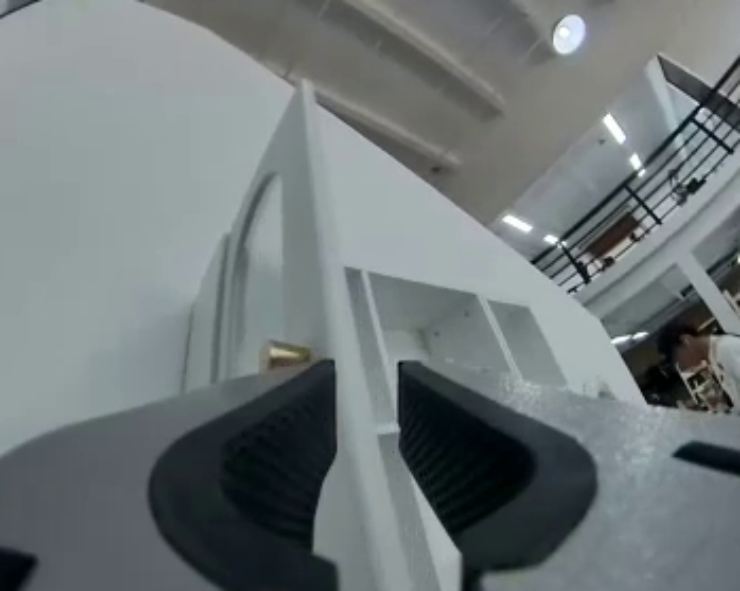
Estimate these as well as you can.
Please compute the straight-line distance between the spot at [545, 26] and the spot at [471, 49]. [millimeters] Approximately 1286 millimeters.
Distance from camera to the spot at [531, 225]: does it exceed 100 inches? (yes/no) yes
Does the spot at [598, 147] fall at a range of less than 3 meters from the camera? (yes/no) no
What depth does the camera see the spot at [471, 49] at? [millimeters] That's 3900 millimeters.
